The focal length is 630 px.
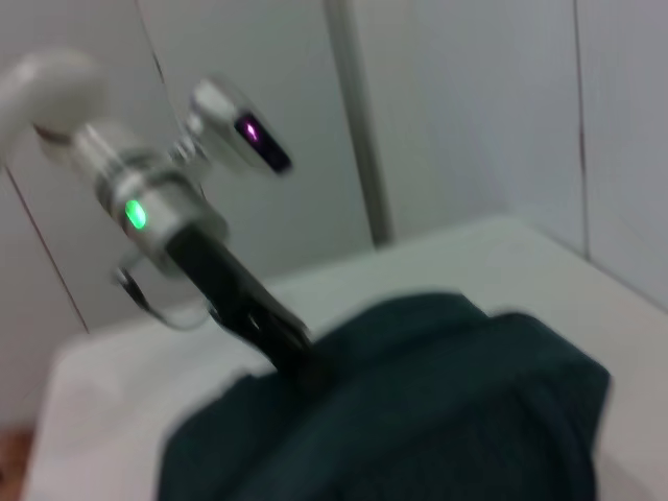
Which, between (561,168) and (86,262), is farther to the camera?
(86,262)

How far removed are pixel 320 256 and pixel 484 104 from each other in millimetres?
876

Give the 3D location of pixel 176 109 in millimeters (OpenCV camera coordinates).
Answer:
(-354, -308, 1369)

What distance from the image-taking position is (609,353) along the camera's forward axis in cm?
53.9

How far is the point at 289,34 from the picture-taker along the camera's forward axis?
1339 millimetres

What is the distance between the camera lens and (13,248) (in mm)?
1466

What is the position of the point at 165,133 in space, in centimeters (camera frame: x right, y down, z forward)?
(-38.9, -26.4, 140.5)

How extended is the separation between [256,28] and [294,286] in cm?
79.0

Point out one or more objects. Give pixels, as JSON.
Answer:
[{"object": "green indicator light", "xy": [134, 216]}]

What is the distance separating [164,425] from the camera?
1.820 feet

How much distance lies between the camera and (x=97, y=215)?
1475mm

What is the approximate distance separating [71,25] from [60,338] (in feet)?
2.500

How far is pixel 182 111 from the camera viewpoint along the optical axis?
1373 millimetres

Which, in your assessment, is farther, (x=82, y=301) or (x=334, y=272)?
(x=82, y=301)

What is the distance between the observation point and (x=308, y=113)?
142.4 cm

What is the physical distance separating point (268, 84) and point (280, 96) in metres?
0.037

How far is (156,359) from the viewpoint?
645 millimetres
